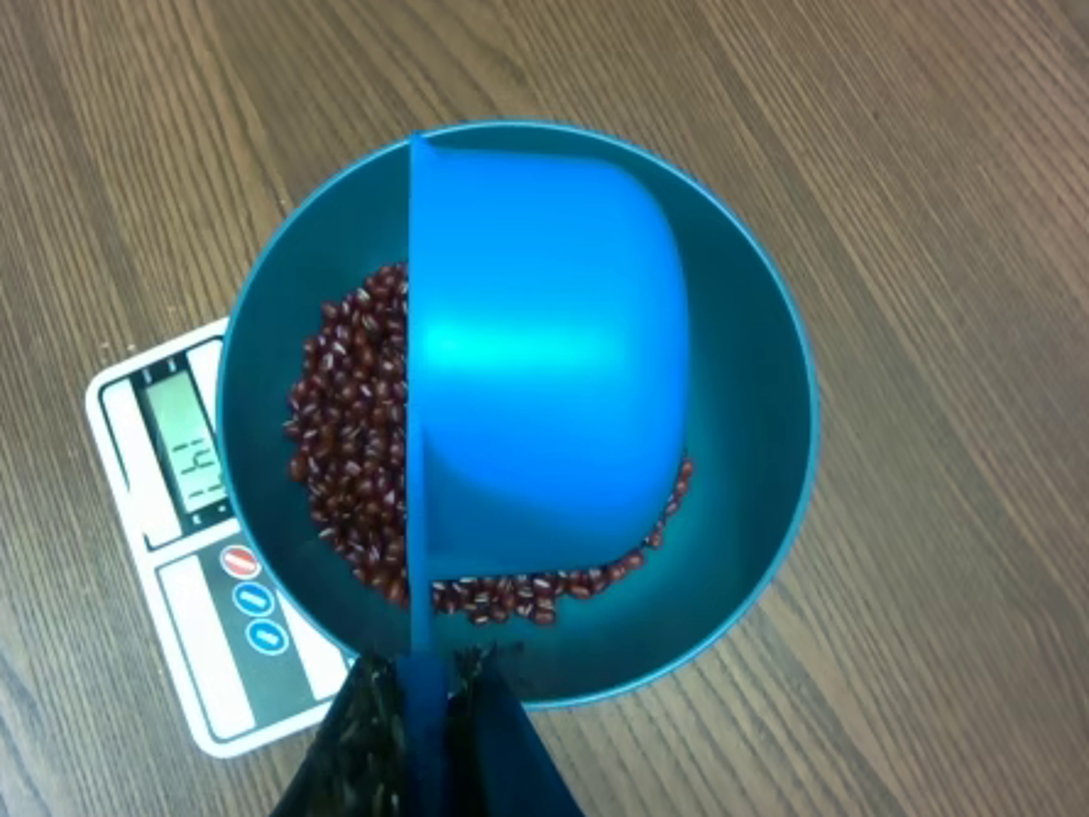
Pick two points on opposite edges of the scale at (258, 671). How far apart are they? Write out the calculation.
True size ~ 15.3 cm
Edge pixels: (146, 351), (281, 734)
Apparent size = sqrt((281 - 146)**2 + (734 - 351)**2) = 406 px
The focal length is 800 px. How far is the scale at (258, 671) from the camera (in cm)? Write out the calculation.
Depth = focal length * true size / apparent size = 800 * 15.3 / 406 = 30.1 cm
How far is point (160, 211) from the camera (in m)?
0.34
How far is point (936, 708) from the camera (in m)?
0.30
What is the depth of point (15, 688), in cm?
29.7
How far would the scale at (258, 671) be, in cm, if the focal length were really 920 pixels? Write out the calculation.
Depth = focal length * true size / apparent size = 920 * 15.3 / 406 = 34.7 cm
